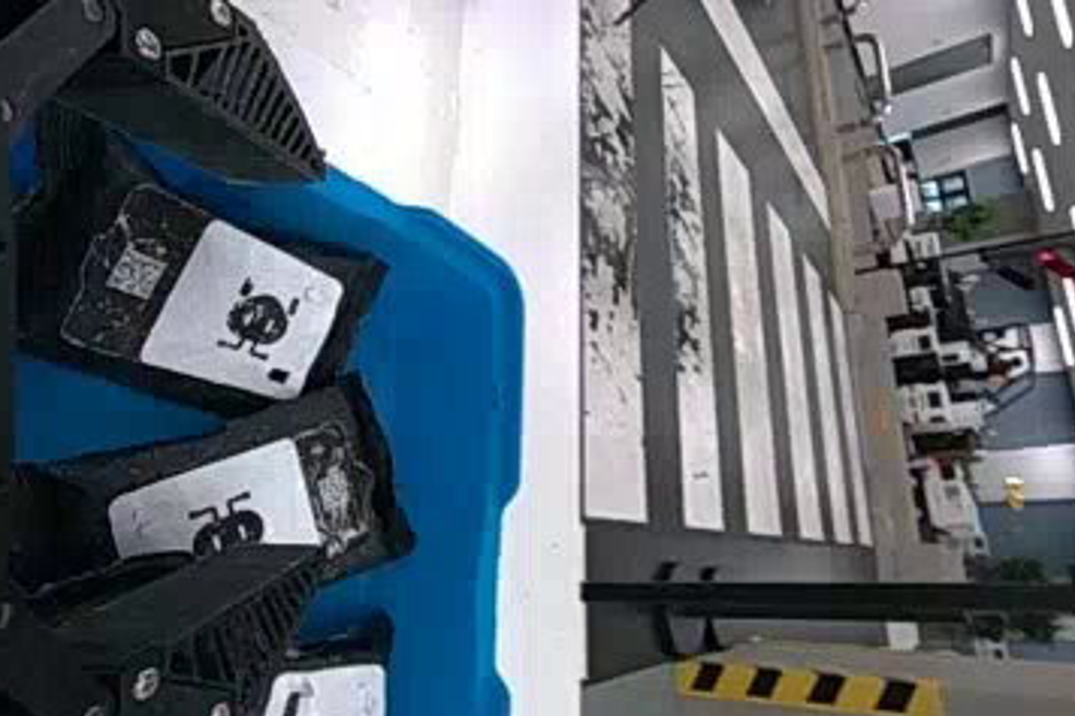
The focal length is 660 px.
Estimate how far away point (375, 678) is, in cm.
27.1
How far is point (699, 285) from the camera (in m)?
3.004
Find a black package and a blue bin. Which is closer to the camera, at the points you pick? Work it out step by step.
Black package: pixel (203, 312), depth ≈ 23.4 cm
Blue bin: pixel (439, 345), depth ≈ 34.2 cm
Depths: 23.4 < 34.2
Closer: black package
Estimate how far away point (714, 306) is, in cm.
314.1
